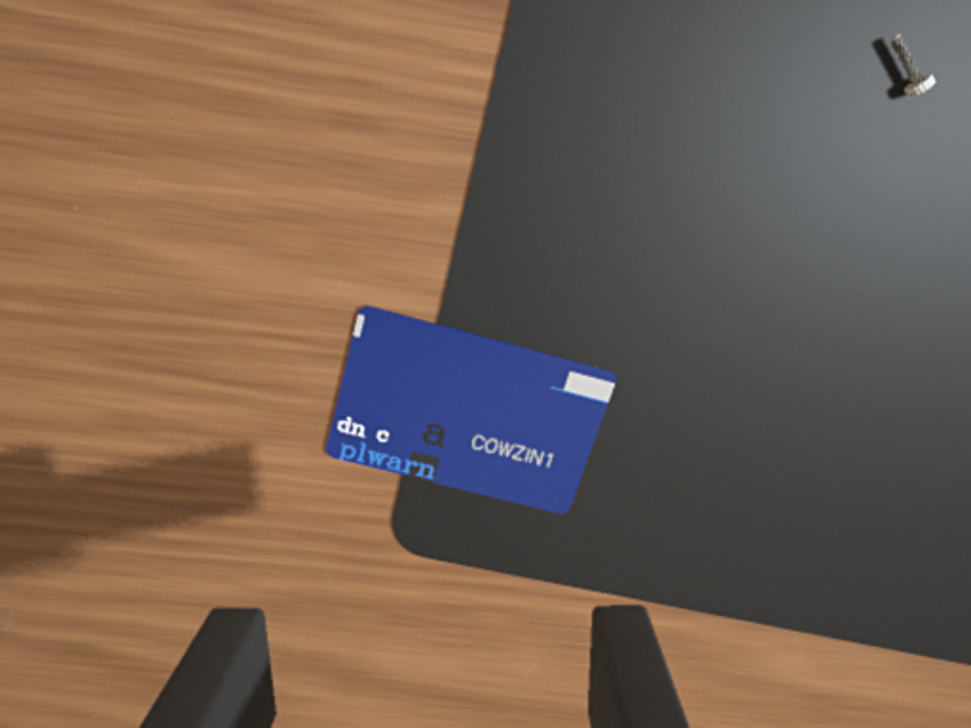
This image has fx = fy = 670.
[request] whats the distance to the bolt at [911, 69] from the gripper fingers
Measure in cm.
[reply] 20.2 centimetres.
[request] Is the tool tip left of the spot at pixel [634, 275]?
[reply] Yes.
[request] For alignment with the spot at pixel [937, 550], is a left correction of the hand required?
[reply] No.
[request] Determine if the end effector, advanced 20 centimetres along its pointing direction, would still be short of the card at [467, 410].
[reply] No.
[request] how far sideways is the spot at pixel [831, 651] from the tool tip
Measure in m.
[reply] Right 0.142 metres.
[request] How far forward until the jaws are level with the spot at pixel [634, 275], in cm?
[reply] 11.3 centimetres.
